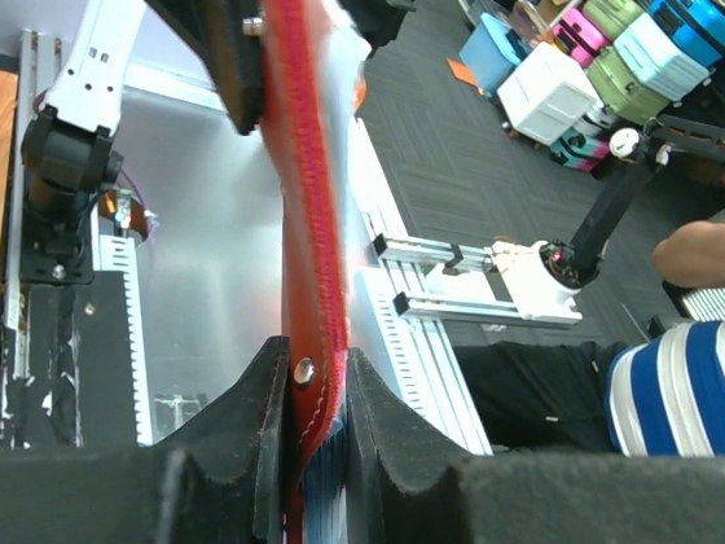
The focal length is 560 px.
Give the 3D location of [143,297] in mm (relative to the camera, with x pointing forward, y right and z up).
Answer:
(605, -244, -28)

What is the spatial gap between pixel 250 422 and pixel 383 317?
2.381ft

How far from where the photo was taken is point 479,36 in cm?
423.8

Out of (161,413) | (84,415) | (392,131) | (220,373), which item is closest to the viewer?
(84,415)

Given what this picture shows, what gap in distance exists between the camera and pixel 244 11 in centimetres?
10.1

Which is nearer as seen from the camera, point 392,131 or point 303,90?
point 303,90

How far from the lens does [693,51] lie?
12.647 feet

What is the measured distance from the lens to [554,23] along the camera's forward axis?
434.5cm

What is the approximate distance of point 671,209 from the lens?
486.8 centimetres

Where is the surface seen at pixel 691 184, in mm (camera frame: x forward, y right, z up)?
(5247, 2967, 789)

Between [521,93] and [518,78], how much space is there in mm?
129

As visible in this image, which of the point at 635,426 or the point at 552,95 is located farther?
the point at 552,95

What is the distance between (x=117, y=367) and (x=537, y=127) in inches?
151.35

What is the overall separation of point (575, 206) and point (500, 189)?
2.658ft

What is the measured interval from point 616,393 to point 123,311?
2.616 feet

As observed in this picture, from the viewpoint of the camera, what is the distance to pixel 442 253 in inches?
37.30

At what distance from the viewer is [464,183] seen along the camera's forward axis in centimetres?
313.8

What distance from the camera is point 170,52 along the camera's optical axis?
0.825 meters

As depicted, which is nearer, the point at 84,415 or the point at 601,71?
the point at 84,415

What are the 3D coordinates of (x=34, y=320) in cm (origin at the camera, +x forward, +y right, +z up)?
(52.1, -32.0, -4.7)

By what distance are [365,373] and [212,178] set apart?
0.715 metres

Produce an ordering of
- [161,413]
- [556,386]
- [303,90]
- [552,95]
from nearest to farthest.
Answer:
[303,90]
[161,413]
[556,386]
[552,95]

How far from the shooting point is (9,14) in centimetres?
71.6
